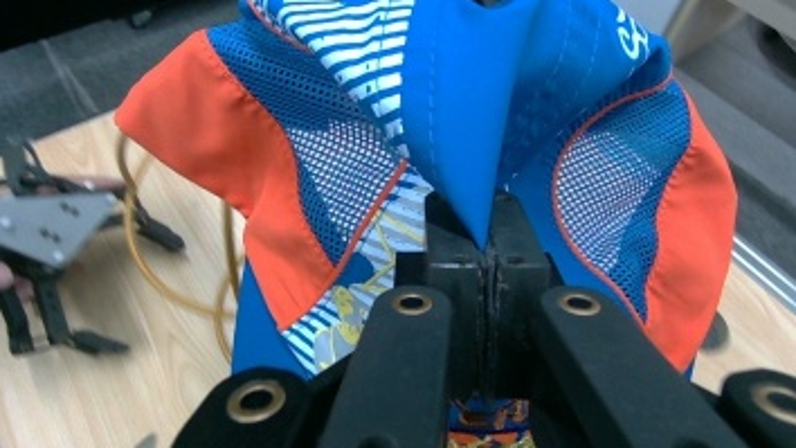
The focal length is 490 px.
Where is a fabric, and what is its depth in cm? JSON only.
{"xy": [378, 93], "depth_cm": 9.5}
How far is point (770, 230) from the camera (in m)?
1.273
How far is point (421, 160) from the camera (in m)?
0.095
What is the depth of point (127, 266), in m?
0.438
